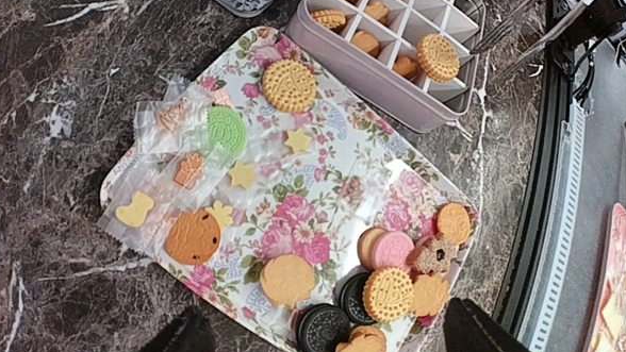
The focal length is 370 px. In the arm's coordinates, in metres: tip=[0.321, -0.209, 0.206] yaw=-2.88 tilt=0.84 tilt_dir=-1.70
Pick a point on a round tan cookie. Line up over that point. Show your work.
Round tan cookie: at (290, 85)
Where the gripper would land: (233, 279)
Error right in the picture: about 0.040 m
Error up in the picture: about 0.160 m
Picture right, in the arm's axes = (cos(yaw), sin(yaw)) = (cos(-2.88), sin(-2.88)) = (-0.966, -0.259)
Picture up, in the arm's axes = (-sin(yaw), cos(yaw)) = (0.259, -0.966)
Move = error right * picture right + error up * picture up = 0.040 * (-0.966, -0.259) + 0.160 * (0.259, -0.966) = (0.003, -0.165) m
Goal = tip + move = (0.321, -0.209) + (0.003, -0.165) = (0.324, -0.374) m
Distance to move = sqrt(0.003^2 + (-0.165)^2) = 0.165 m
Lined up to begin with (within 0.02 m)? 0.165 >= 0.02, so no
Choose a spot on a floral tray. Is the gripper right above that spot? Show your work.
Floral tray: at (360, 179)
Where the gripper would land: (233, 279)
Error right in the picture: about 0.109 m
Error up in the picture: about 0.086 m
Picture right, in the arm's axes = (cos(yaw), sin(yaw)) = (cos(-2.88), sin(-2.88)) = (-0.966, -0.259)
Picture up, in the arm's axes = (-sin(yaw), cos(yaw)) = (0.259, -0.966)
Move = error right * picture right + error up * picture up = 0.109 * (-0.966, -0.259) + 0.086 * (0.259, -0.966) = (-0.083, -0.111) m
Goal = tip + move = (0.321, -0.209) + (-0.083, -0.111) = (0.238, -0.320) m
Distance to move = sqrt((-0.083)^2 + (-0.111)^2) = 0.139 m
Lined up (within 0.02 m)? 0.139 >= 0.02, so no
